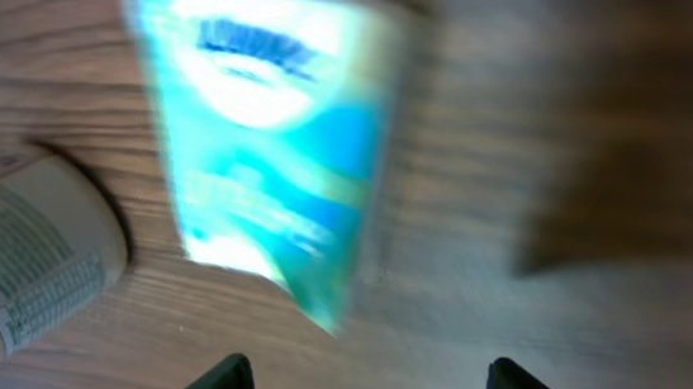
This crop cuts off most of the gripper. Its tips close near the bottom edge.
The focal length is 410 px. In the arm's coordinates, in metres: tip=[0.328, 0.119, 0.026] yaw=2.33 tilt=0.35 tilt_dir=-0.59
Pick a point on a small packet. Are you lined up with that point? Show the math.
Small packet: at (274, 71)
Where the gripper would land: (413, 289)
Gap right in the picture ≈ -0.032 m
Gap up in the picture ≈ 0.062 m
Picture right, in the arm's axes = (cos(yaw), sin(yaw)) = (cos(2.33), sin(2.33)) = (-0.688, 0.725)
Picture up, in the arm's axes = (-sin(yaw), cos(yaw)) = (-0.725, -0.688)
Move = gap right × picture right + gap up × picture up = -0.032 × (-0.688, 0.725) + 0.062 × (-0.725, -0.688) = (-0.023, -0.066) m
New position = tip + move = (0.328, 0.119) + (-0.023, -0.066) = (0.305, 0.053) m
Distance to move = √((-0.023)² + (-0.066)²) = 0.070 m
Lined up (within 0.02 m)? 0.070 ≥ 0.02, so no
